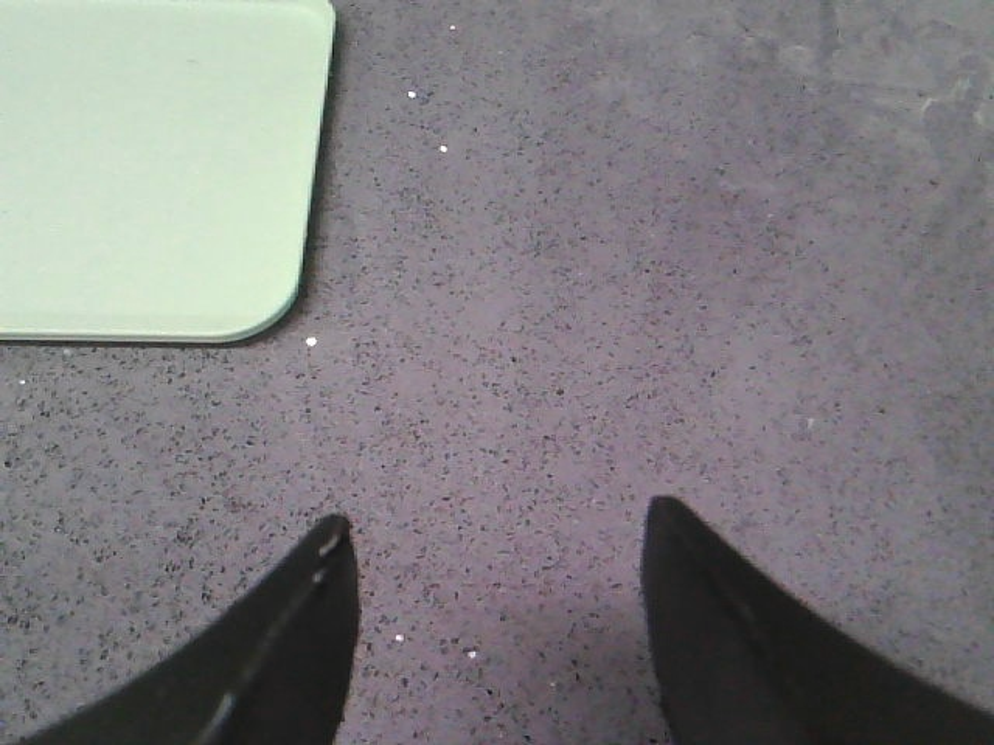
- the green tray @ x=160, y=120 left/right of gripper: left
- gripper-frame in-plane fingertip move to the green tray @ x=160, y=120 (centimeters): left 18.9, up 4.3
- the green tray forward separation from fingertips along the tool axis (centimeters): 34.5
